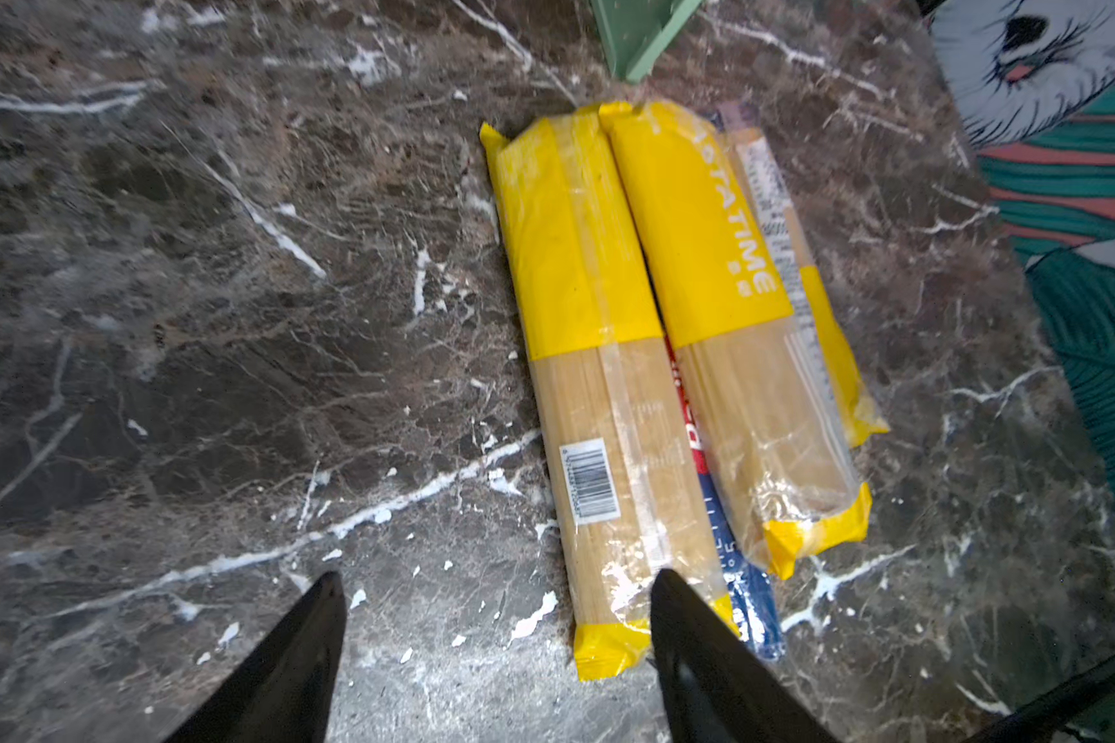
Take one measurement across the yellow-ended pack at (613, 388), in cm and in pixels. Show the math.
Real size ≈ 7.7 cm
Edge pixels: (537, 403), (672, 378)
Size in pixels = √((672 − 537)² + (403 − 378)²) = 137 px
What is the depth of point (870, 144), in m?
0.452
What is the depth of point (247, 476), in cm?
20.9
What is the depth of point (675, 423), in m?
0.238
